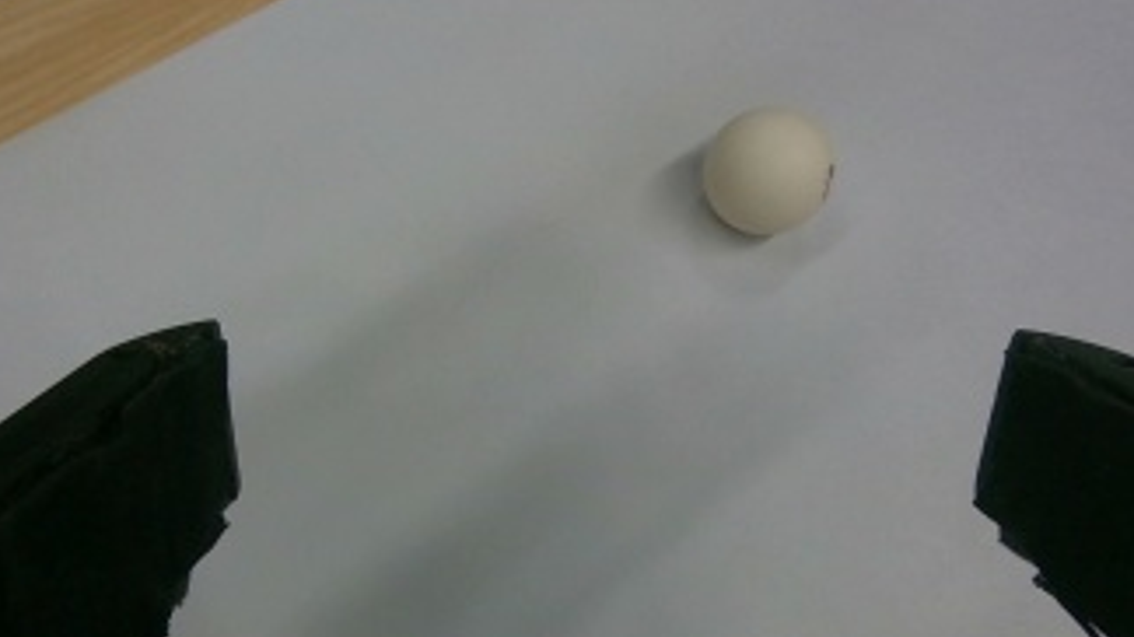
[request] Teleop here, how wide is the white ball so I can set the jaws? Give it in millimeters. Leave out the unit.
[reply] 40
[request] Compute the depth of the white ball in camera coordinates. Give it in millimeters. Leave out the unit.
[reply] 227
